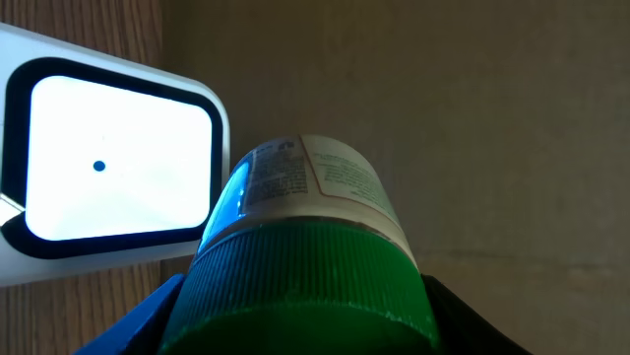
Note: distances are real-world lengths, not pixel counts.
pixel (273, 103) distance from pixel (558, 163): 7 in
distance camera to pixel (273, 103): 9 in
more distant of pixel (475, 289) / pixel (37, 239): pixel (475, 289)
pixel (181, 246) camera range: 6 in
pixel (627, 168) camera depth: 6 in
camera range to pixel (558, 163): 7 in
